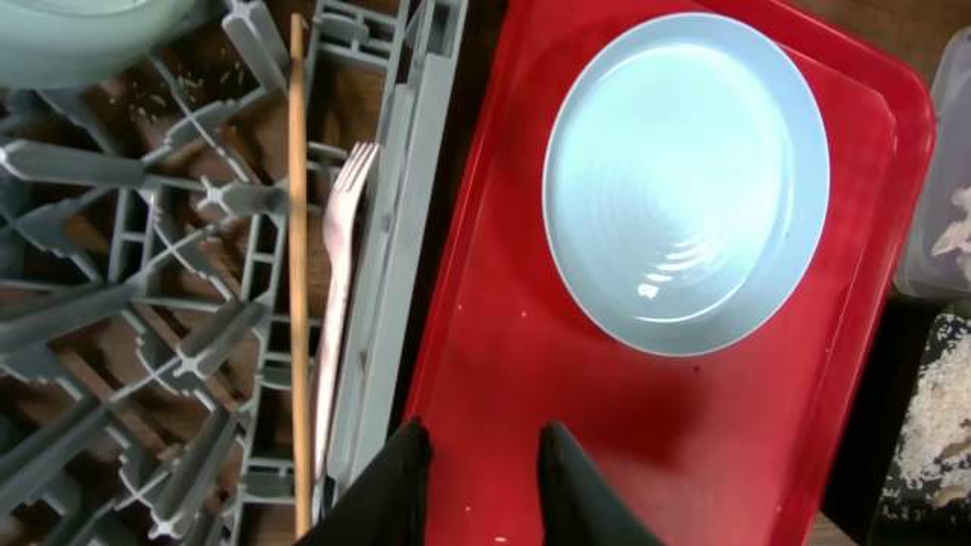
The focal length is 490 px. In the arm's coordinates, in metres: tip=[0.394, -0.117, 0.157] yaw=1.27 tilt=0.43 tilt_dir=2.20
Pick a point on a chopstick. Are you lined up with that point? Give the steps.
Chopstick: pixel (298, 108)
Going straight down, the gripper lands at: (398, 304)
Error right in the picture ~ -0.044 m
Error up in the picture ~ 0.089 m
Picture right, in the arm's axes = (cos(yaw), sin(yaw)) = (cos(1.27), sin(1.27)) = (0.296, 0.955)
Picture up, in the arm's axes = (-sin(yaw), cos(yaw)) = (-0.955, 0.296)
Move = error right * picture right + error up * picture up = -0.044 * (0.296, 0.955) + 0.089 * (-0.955, 0.296) = (-0.098, -0.016) m
Target = tip + move = (0.394, -0.117) + (-0.098, -0.016) = (0.296, -0.133) m
Length of the move = sqrt((-0.098)**2 + (-0.016)**2) = 0.099 m
Lined up (within 0.02 m)? 0.099 >= 0.02, so no
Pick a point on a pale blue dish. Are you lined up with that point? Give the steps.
Pale blue dish: pixel (686, 169)
Going straight down, the gripper lands at: (398, 304)
Error right in the picture ~ 0.164 m
Error up in the picture ~ 0.075 m
Picture right, in the arm's axes = (cos(yaw), sin(yaw)) = (cos(1.27), sin(1.27)) = (0.296, 0.955)
Picture up, in the arm's axes = (-sin(yaw), cos(yaw)) = (-0.955, 0.296)
Move = error right * picture right + error up * picture up = 0.164 * (0.296, 0.955) + 0.075 * (-0.955, 0.296) = (-0.023, 0.179) m
Target = tip + move = (0.394, -0.117) + (-0.023, 0.179) = (0.371, 0.062) m
Length of the move = sqrt((-0.023)**2 + 0.179**2) = 0.180 m
Lined up (within 0.02 m)? 0.180 >= 0.02, so no
